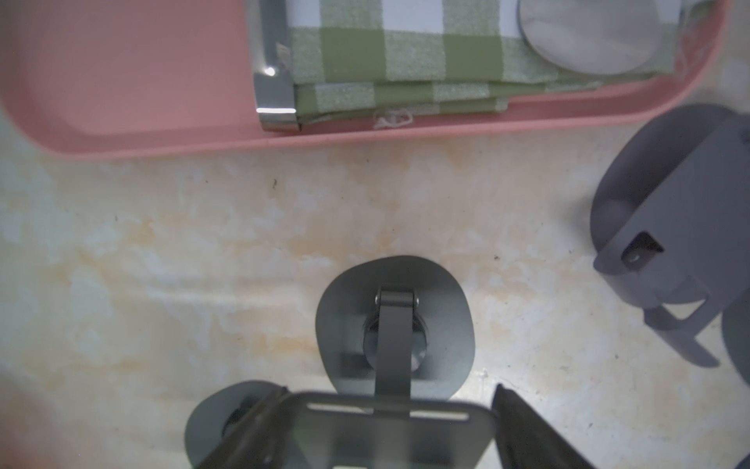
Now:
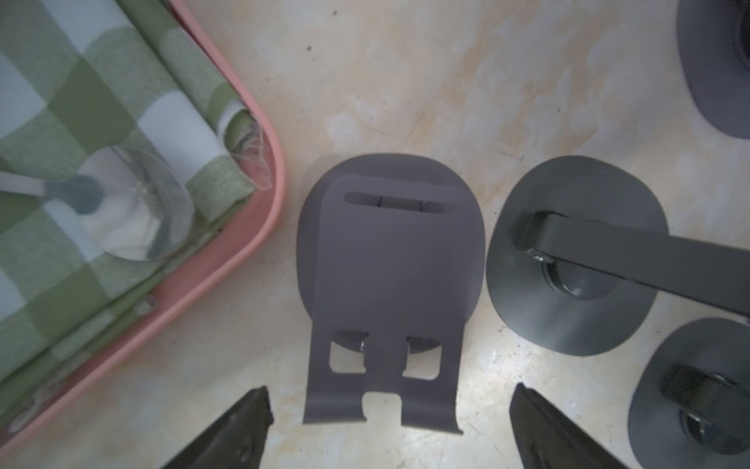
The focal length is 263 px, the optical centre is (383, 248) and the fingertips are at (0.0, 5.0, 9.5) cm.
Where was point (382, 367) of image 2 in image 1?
[648, 284]
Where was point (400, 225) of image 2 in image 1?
out of view
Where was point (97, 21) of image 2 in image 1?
out of view
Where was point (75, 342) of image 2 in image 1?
[452, 93]
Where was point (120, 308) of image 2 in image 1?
[495, 91]
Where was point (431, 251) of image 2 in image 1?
out of view
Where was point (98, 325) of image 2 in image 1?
[474, 93]
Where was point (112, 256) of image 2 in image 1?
[526, 46]
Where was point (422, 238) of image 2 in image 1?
out of view
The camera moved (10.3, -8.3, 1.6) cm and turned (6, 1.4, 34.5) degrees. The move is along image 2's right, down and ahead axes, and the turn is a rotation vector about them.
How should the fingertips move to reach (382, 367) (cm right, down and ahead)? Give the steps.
Same point in image 1: (648, 284)
Lens distortion: small
Corrected for the turn = (648, 284) rotated by (-6, -1.4, -34.5) degrees = (615, 159)
Shift in x = 615 - 382 = 233 px
Pixels from centre = 615 - 383 = 232 px
Depth = (focal length * move right - pixels from centre * move ahead) / shift = (263 * 10.3 - 232 * 1.6) / 233 = (2708.9 - 371.2) / 233 = 2337.7 / 233 = 10.0 cm
Right of the camera ≈ -0.1 cm
Down from the camera ≈ 4.3 cm
Offset = (right, down, depth) - fingertips = (-0.1, 4.3, 10.0) - (0.0, 5.0, 9.5) = (-0.1, -0.7, 0.5) cm
If I closed now, would that point be between the fingertips? maybe
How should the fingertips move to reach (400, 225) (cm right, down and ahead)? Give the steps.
Same point in image 1: out of view, so can't triangulate
Estimated depth ≈ 9.5 cm
Right of the camera = (x - centre x) * depth / focal length = (400 - 383) * 9.5 / 263 = 0.6 cm
Down from the camera = (y - centre y) * depth / focal length = (225 - 248) * 9.5 / 263 = -0.8 cm
Offset = (right, down, depth) - fingertips = (0.6, -0.8, 9.5) - (0.0, 5.0, 9.5) = (0.6, -5.8, 0.0) cm
If I closed now, would that point be between the fingertips? no
